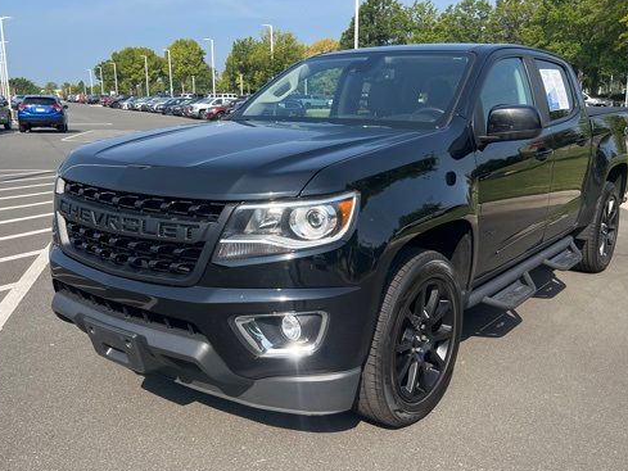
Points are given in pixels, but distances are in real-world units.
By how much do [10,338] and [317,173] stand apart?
2.83 metres

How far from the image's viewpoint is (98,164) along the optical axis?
3173 mm

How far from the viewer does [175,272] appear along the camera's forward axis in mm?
2774

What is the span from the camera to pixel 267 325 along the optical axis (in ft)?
8.73

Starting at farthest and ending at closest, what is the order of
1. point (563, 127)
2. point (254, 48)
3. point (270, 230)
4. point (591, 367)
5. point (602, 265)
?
point (254, 48) > point (602, 265) > point (563, 127) > point (591, 367) > point (270, 230)

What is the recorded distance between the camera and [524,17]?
230ft

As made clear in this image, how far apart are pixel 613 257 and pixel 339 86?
13.1ft

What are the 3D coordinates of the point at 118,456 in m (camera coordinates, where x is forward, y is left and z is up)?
(3.01, 0.89, -1.01)

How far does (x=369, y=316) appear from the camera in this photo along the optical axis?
277 cm

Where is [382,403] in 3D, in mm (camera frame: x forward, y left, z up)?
(2969, -309, -763)

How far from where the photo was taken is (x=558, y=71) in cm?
516

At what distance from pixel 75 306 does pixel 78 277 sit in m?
0.16

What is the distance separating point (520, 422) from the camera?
3.30 metres

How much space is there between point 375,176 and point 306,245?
0.48 meters

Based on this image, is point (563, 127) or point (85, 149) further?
point (563, 127)

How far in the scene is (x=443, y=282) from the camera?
3283 mm

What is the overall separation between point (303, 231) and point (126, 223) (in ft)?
2.69

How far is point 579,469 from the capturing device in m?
2.91

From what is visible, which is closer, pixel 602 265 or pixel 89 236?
pixel 89 236

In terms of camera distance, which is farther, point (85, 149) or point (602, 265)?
point (602, 265)

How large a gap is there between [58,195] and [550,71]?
3655mm

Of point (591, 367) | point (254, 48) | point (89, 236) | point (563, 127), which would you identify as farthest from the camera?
point (254, 48)

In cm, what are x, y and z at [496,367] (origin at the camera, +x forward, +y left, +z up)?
(396, -111, -80)
